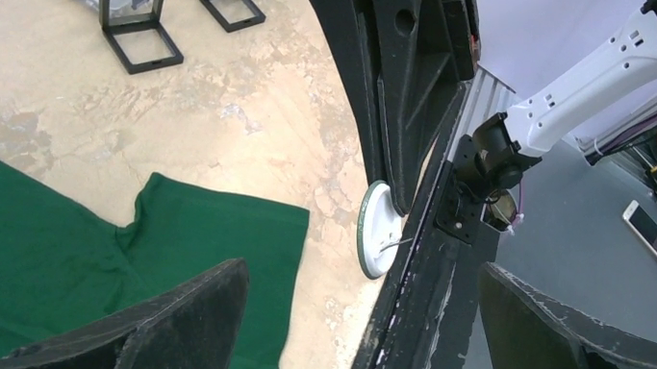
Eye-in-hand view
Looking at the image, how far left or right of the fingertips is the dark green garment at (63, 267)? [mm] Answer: Left by 297 mm
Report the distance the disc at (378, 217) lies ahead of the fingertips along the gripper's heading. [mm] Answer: 31 mm
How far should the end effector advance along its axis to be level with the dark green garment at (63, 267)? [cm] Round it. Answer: 13 cm
